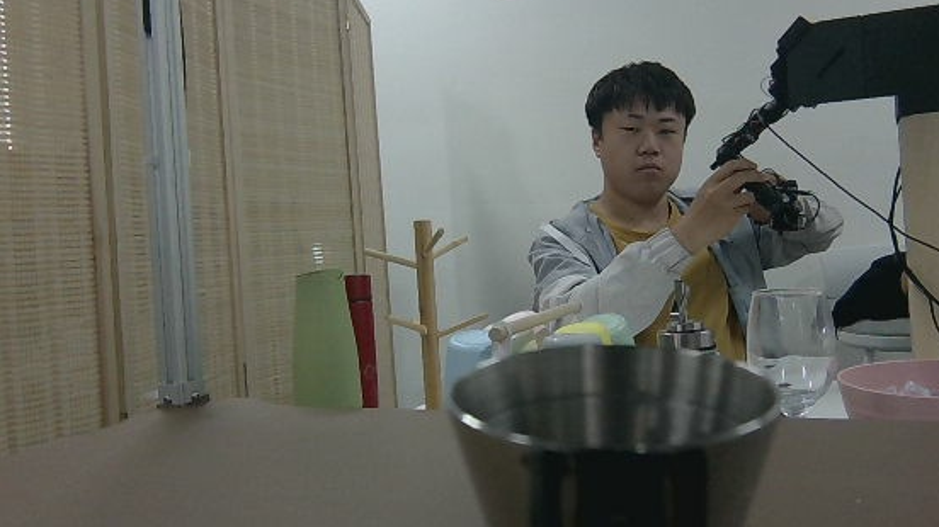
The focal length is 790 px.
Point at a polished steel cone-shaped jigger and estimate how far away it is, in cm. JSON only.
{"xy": [613, 456], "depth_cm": 15.5}
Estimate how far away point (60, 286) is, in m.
1.164
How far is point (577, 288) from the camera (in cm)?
134.2
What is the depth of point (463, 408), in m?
0.223
